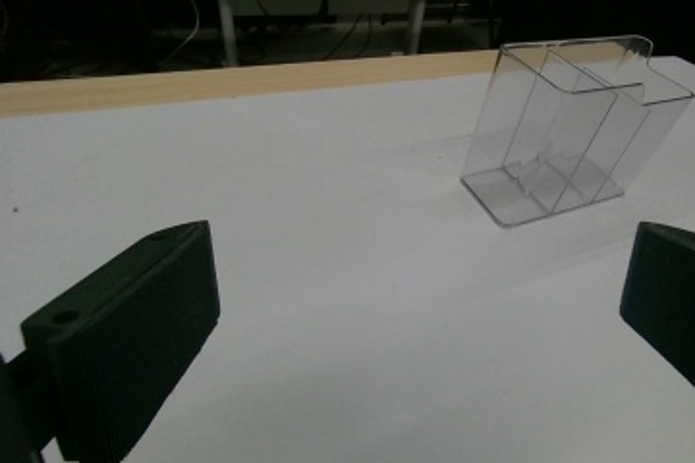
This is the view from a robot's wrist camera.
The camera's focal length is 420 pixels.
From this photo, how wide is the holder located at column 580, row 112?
13.3 cm

